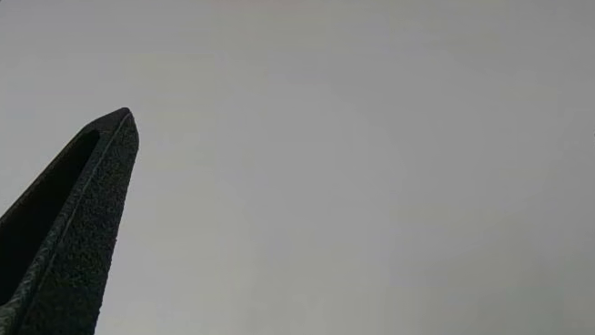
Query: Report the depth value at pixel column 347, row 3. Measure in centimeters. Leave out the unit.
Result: 43.0
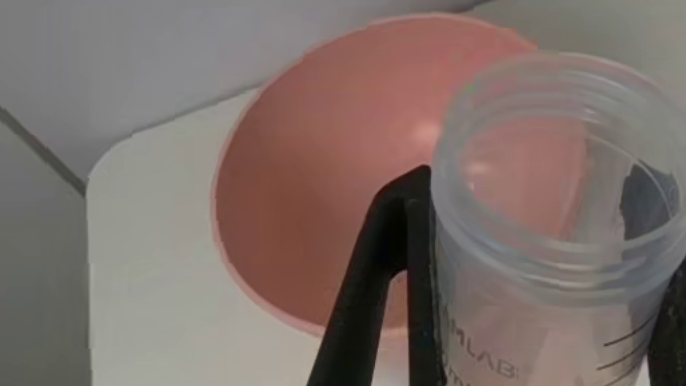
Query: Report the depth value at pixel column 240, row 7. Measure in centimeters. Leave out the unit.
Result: 44.1
